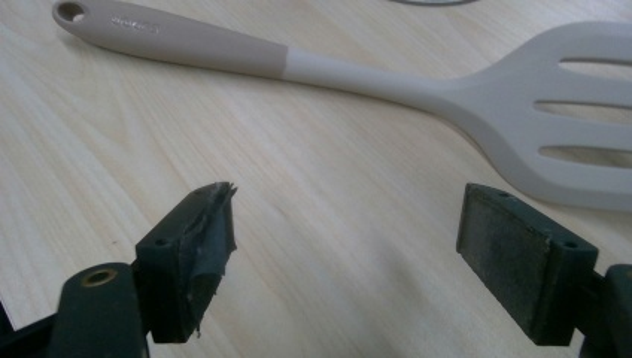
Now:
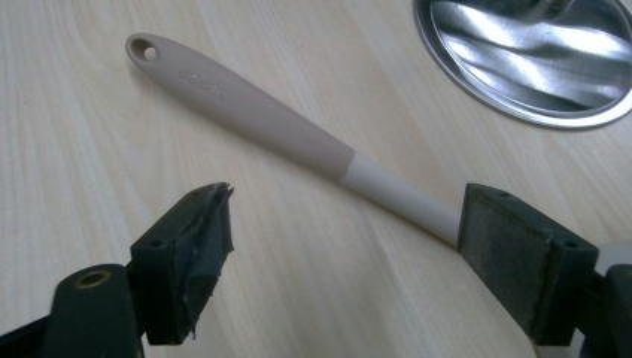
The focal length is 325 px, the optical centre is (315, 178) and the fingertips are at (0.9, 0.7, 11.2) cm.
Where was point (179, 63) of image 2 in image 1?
[107, 12]
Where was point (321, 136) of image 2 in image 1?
[253, 41]
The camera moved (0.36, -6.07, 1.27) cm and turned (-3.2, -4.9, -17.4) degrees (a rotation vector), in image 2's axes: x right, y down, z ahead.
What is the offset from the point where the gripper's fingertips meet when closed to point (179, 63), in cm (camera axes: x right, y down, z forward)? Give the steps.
In image 1: (107, 12)
Lens distortion: small
Corrected for the turn = (107, 12) rotated by (3.2, 4.9, 17.4) degrees = (197, -54)
Disparity in y = -54 - 63 = -117 px
Pixels from centre = -54 - 178 = -232 px
Depth = (focal length * move down - pixels from centre * move ahead) / disparity = (325 * (-6.07) - (-232) * 1.27) / (-117) = (-1972.75 - (-294.64)) / (-117) = -1678.11 / (-117) = 14.3 cm
Right of the camera = (x - centre x) * depth / focal length = (179 - 315) * 14.3 / 325 = -6.0 cm
Down from the camera = (y - centre y) * depth / focal length = (63 - 178) * 14.3 / 325 = -5.1 cm
Offset = (right, down, depth) - fingertips = (-6.0, -5.1, 14.3) - (0.9, 0.7, 11.2) = (-6.9, -5.8, 3.1) cm
Would closing now pinch that exact spot? no
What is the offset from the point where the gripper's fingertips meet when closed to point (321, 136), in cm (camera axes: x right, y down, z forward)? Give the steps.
In image 1: (253, 41)
Lens distortion: small
Corrected for the turn = (253, 41) rotated by (3.2, 4.9, 17.4) degrees = (327, 12)
Disparity in y = 12 - 136 = -124 px
Pixels from centre = 12 - 178 = -166 px
Depth = (focal length * move down - pixels from centre * move ahead) / disparity = (325 * (-6.07) - (-166) * 1.27) / (-124) = (-1972.75 - (-210.82)) / (-124) = -1761.93 / (-124) = 14.2 cm
Right of the camera = (x - centre x) * depth / focal length = (321 - 315) * 14.2 / 325 = 0.3 cm
Down from the camera = (y - centre y) * depth / focal length = (136 - 178) * 14.2 / 325 = -1.8 cm
Offset = (right, down, depth) - fingertips = (0.3, -1.8, 14.2) - (0.9, 0.7, 11.2) = (-0.6, -2.5, 3.0) cm
Would closing now pinch that exact spot? no
